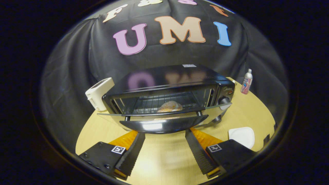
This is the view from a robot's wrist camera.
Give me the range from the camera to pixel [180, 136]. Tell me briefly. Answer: The range from the camera to pixel [180, 136] is 9.8 inches.
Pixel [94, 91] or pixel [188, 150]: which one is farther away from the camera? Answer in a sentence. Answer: Between pixel [94, 91] and pixel [188, 150], the object deeper in the scene is pixel [94, 91].
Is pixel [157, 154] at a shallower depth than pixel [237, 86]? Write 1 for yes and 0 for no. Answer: 1
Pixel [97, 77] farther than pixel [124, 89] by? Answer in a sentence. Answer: The distance from the camera to pixel [97, 77] exceeds that to pixel [124, 89] by 18.4 inches.
